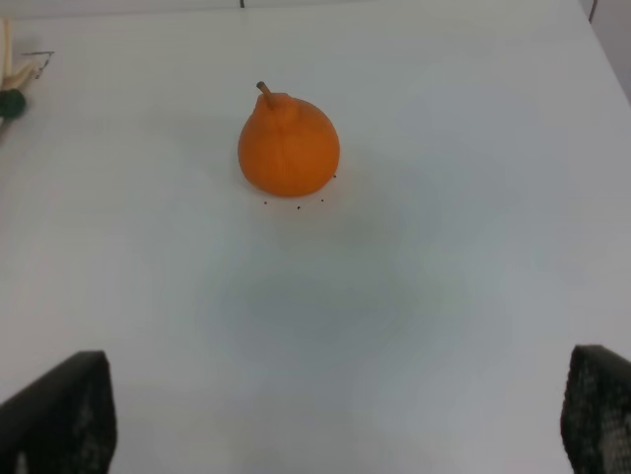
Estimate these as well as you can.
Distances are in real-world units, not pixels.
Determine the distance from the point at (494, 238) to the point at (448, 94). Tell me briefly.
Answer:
Straight line: 19.4 cm.
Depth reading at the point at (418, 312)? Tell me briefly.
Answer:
42.1 cm or so.
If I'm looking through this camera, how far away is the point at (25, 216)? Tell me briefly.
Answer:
Somewhere near 50.7 cm.
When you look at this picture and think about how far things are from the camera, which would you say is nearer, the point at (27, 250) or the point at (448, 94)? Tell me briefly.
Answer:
It's the point at (27, 250).
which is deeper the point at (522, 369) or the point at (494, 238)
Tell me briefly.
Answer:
It's the point at (494, 238).
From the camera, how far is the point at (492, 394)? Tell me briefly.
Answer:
I'd estimate 37.7 cm.
